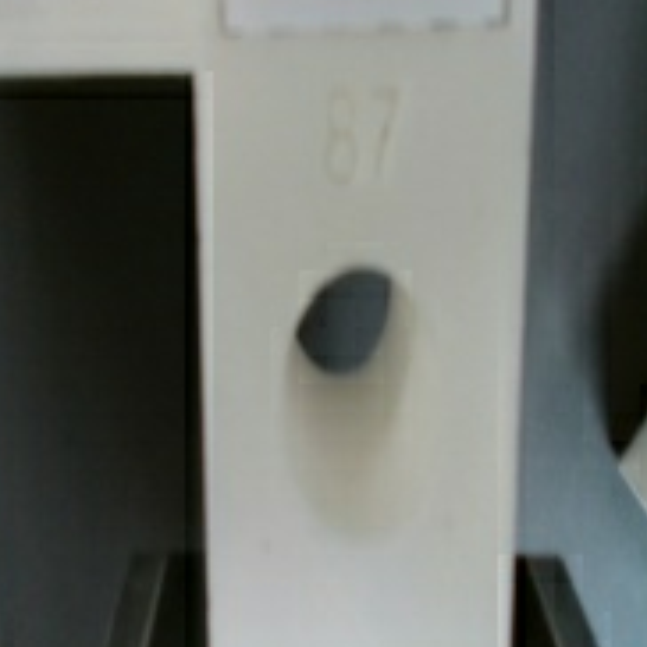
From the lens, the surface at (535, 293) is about 0.11 m away.
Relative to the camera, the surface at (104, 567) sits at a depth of 0.11 m.
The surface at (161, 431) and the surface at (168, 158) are 0.03 m apart.
